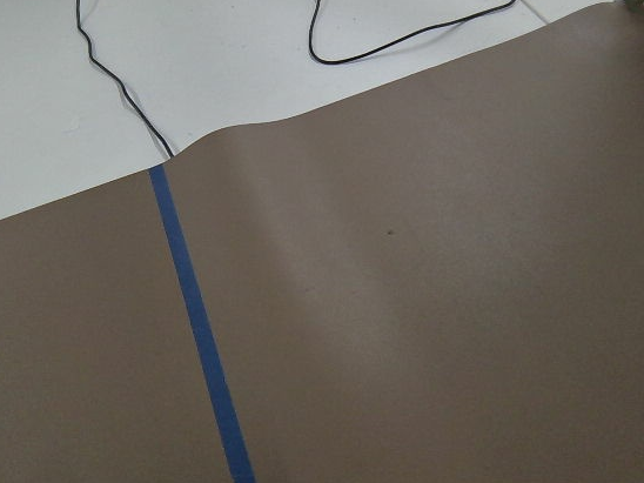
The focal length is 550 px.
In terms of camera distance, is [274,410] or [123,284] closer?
[274,410]

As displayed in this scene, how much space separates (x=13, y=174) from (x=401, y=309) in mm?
428

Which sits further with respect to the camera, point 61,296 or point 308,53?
point 308,53

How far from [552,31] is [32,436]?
0.42m

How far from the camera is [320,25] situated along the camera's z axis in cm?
60.7

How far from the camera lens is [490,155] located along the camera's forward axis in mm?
345

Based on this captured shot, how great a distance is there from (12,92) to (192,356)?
46.9cm

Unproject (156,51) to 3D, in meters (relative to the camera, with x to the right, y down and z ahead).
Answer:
(-0.186, -0.214, 0.611)

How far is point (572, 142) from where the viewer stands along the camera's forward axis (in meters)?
0.34

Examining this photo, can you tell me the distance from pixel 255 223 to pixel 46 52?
0.46 m

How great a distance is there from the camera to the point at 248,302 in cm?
30.5

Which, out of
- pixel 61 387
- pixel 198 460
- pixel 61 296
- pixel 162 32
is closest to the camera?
pixel 198 460

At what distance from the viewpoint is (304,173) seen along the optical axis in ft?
1.16

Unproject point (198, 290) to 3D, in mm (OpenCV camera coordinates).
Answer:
(-71, 28, 312)

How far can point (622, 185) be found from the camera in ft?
1.06

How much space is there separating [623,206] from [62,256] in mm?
334

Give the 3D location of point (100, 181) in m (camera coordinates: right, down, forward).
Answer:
(-0.209, -0.057, 0.511)

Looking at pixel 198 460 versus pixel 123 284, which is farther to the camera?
pixel 123 284

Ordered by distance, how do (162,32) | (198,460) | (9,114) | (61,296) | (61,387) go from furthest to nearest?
(162,32), (9,114), (61,296), (61,387), (198,460)

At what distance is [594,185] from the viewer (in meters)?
0.33

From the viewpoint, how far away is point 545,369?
0.27 metres

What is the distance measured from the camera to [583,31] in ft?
1.31

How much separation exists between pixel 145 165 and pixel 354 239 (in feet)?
0.92
